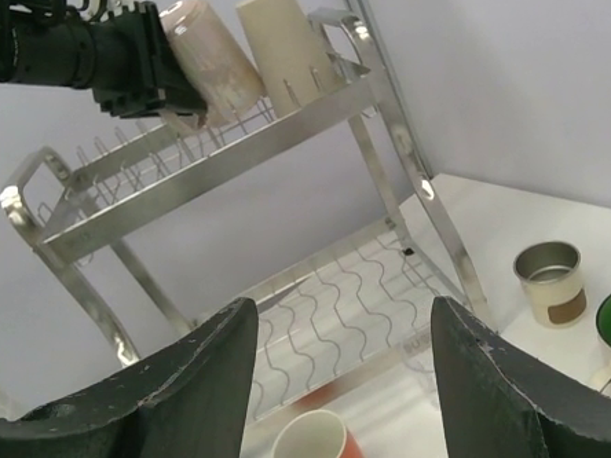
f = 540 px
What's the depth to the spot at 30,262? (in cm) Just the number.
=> 81.6
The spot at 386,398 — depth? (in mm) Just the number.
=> 668
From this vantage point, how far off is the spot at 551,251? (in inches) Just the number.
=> 25.1
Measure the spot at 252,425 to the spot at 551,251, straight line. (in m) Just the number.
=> 0.416
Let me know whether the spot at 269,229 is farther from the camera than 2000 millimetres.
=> No.
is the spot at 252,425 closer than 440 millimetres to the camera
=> No.
